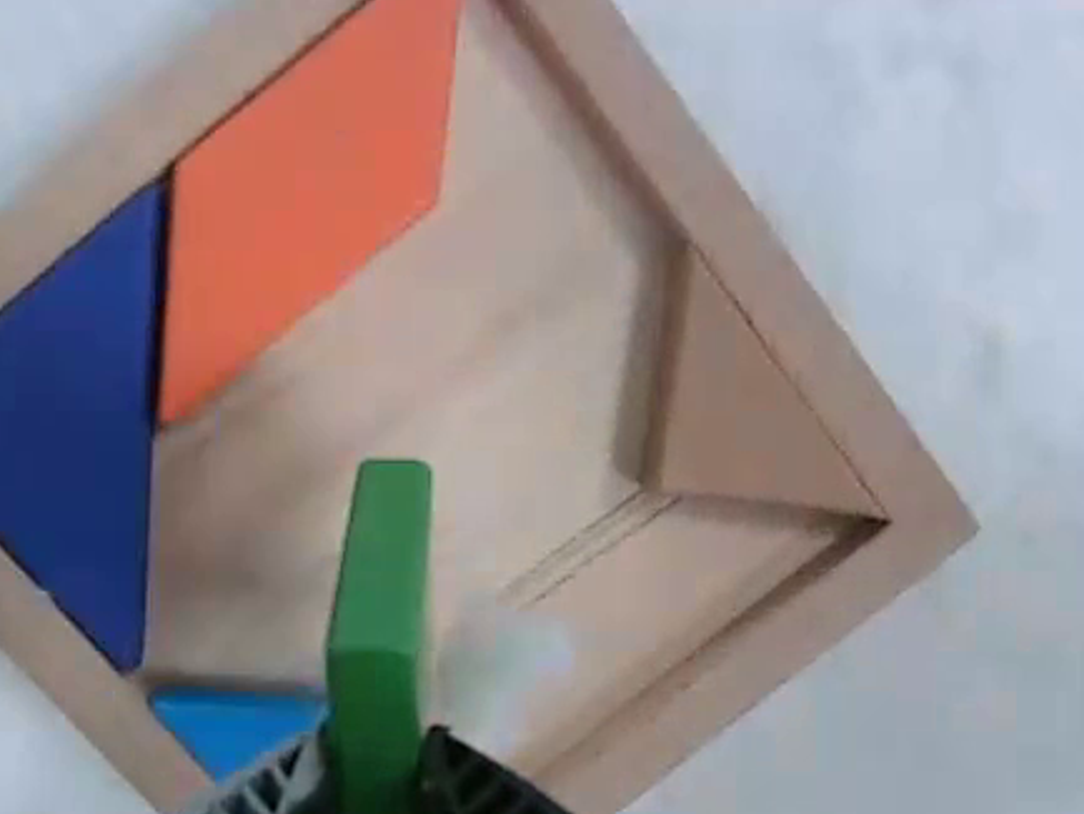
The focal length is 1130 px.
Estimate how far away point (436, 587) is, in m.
0.17
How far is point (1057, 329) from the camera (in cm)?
17.1
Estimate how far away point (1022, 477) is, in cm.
17.5
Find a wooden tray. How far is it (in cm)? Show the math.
Pixel: (662, 444)
Edges: (50, 695), (727, 171)
Span in the image = sqrt((727 - 50)^2 + (695 - 171)^2) = 856 px
Real span: about 12.4 cm
Distance from the camera = focal length * real span / span in the image = 1130 * 12.4 / 856 = 16.4 cm
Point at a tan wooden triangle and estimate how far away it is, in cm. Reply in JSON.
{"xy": [734, 434], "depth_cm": 16.7}
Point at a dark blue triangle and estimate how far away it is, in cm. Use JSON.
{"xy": [28, 422], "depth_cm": 15.7}
